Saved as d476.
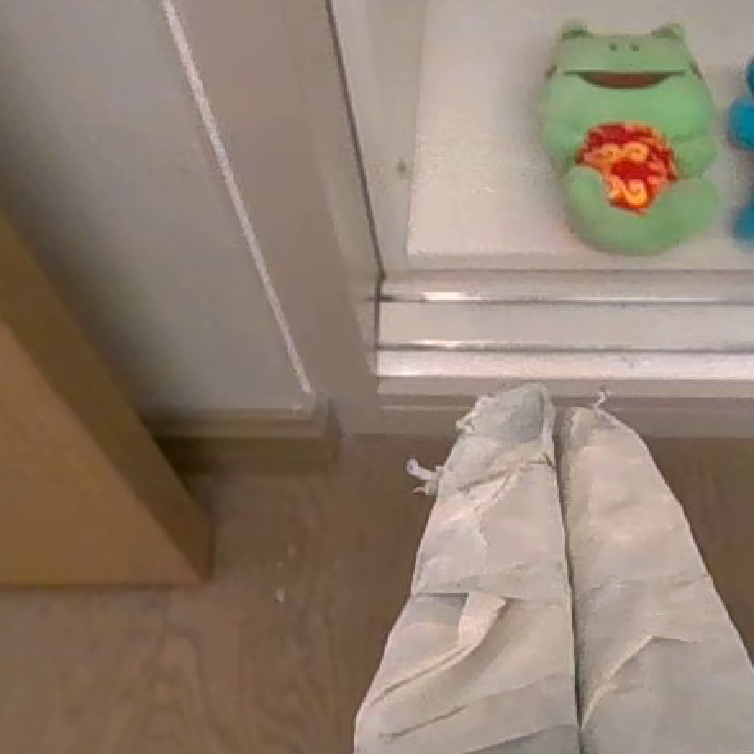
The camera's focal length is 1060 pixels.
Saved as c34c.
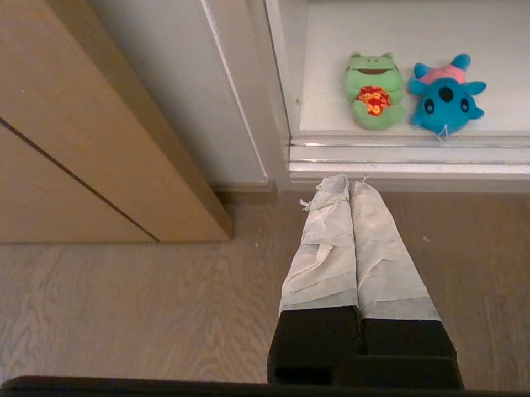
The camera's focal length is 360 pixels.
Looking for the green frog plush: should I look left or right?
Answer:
Right
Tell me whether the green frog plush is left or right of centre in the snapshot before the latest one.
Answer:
Right
